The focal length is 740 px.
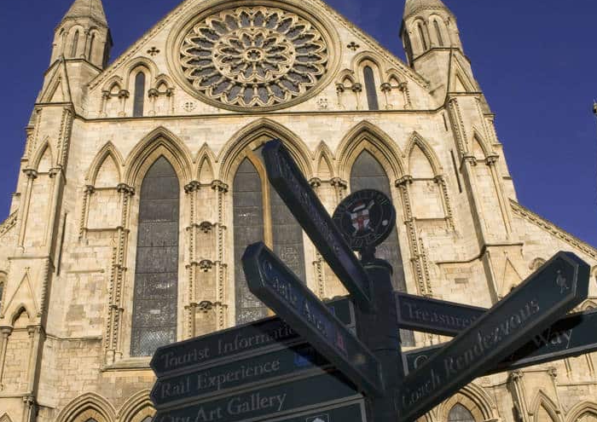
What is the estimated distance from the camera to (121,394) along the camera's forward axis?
50.0 ft

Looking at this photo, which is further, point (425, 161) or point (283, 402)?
point (425, 161)

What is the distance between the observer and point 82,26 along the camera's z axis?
2205 cm

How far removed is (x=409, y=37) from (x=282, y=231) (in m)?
8.29

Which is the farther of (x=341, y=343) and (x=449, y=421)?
(x=449, y=421)

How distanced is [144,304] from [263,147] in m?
14.1

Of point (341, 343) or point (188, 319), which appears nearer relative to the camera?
point (341, 343)

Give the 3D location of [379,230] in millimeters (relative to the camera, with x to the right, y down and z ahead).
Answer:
(493, 122, 4601)

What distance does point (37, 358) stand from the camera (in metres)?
14.9

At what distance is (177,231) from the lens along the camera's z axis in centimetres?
1843

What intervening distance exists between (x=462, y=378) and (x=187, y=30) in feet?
67.3

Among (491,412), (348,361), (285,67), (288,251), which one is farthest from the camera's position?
(285,67)

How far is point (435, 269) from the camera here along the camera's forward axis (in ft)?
58.5

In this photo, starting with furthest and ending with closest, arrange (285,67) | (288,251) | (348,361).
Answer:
1. (285,67)
2. (288,251)
3. (348,361)

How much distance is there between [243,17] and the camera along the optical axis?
23580 mm

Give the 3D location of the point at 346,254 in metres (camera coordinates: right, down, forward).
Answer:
(0.28, 0.25, 4.30)

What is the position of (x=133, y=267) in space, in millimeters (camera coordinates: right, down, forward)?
(-4001, 1360, 17609)

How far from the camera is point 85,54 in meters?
21.5

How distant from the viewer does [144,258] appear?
1790 cm

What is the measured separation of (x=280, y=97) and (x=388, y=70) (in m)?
3.22

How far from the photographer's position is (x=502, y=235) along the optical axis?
1742 centimetres

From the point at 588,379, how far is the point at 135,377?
9.69m

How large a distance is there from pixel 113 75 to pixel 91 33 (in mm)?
2042
